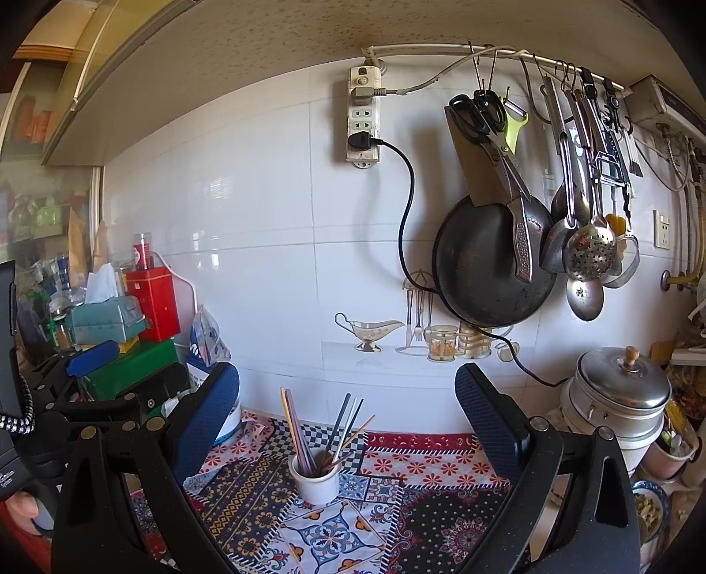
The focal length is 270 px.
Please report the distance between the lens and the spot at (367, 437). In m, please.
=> ~0.568 metres
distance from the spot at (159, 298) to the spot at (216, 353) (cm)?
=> ~24.2 centimetres
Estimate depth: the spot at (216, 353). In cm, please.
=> ~53.2 centimetres
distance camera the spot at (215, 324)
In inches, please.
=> ~22.5 inches
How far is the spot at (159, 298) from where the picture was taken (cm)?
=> ~59.1 centimetres
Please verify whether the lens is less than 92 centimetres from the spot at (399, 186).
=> yes
